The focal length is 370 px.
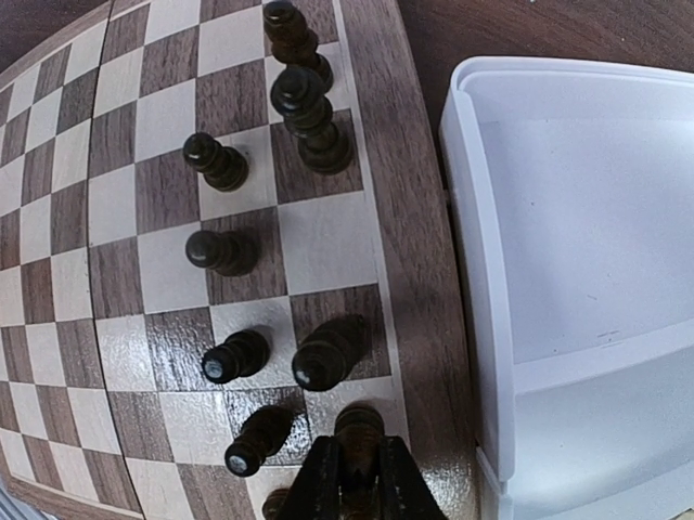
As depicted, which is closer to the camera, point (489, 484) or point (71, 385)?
point (489, 484)

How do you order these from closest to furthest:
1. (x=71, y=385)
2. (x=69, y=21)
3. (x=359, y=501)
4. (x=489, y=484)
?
(x=359, y=501), (x=489, y=484), (x=71, y=385), (x=69, y=21)

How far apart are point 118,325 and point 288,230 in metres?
0.08

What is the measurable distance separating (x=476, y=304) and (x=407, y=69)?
86 millimetres

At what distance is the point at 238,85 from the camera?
0.13 m

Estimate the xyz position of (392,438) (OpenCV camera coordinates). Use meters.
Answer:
(0.010, 0.048, 0.088)

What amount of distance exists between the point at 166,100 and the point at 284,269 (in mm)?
89

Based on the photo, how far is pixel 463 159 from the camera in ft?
0.35

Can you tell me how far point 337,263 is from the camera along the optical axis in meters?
0.12

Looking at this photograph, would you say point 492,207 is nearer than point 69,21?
Yes

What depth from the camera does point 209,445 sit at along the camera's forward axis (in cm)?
11.9

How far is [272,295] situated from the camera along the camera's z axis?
120 millimetres

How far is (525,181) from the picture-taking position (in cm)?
13.4

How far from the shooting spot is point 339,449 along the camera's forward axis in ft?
0.28

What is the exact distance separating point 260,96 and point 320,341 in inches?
3.68

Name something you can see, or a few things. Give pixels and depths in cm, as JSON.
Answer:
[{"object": "white tray", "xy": [468, 238], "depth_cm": 11.2}]

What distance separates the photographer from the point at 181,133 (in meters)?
0.13

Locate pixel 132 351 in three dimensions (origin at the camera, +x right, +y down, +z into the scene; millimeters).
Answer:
(-86, 37, 124)
